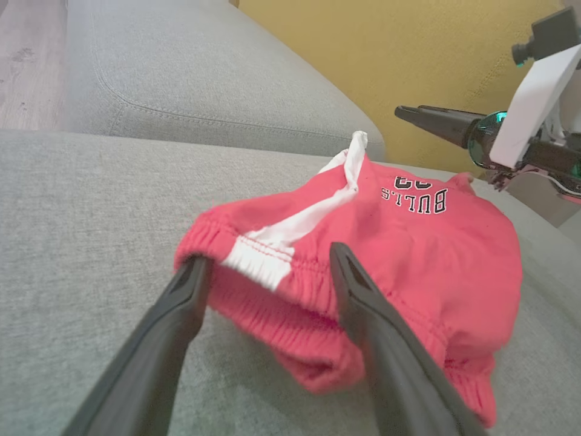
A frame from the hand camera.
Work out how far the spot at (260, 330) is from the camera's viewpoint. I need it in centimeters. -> That's 10.0 cm.
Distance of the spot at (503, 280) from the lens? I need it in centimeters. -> It's roughly 19.6 cm from the lens.
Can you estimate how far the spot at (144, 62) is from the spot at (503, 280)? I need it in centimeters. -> 46.6 cm or so.
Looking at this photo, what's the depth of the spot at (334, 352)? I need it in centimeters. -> Approximately 9.9 cm.
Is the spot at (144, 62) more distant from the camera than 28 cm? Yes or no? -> Yes.
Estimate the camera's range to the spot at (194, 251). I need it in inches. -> I'd estimate 3.7 in.
